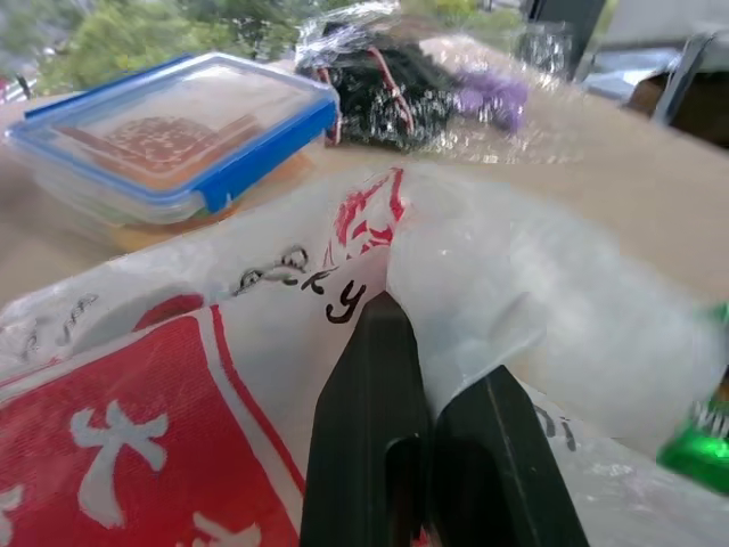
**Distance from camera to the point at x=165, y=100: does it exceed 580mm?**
no

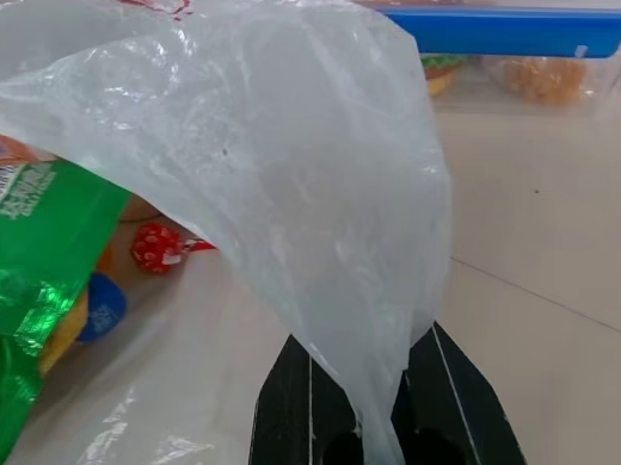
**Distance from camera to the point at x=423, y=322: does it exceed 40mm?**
yes

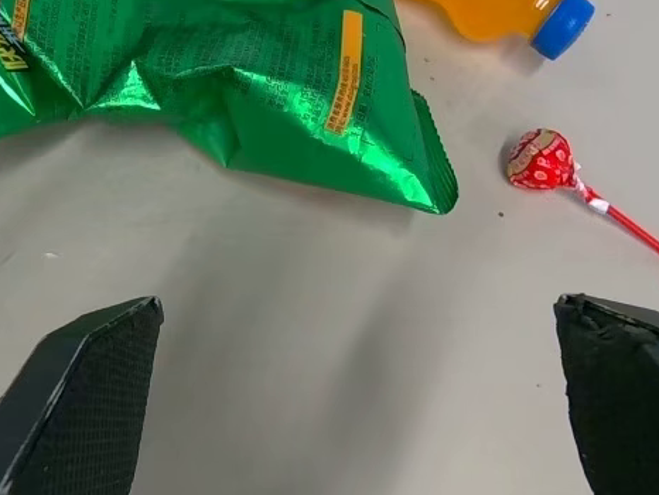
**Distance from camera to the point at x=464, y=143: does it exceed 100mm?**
yes

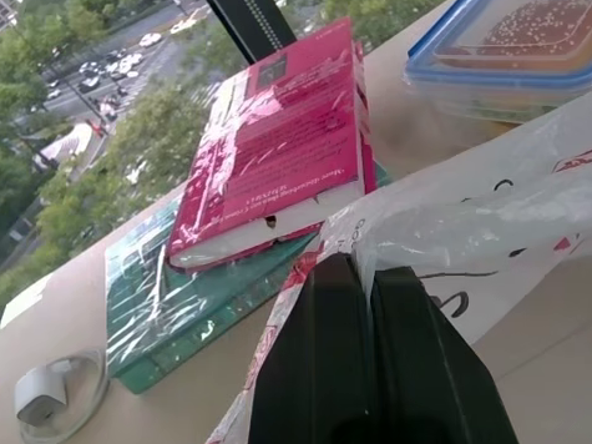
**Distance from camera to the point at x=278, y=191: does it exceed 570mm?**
no

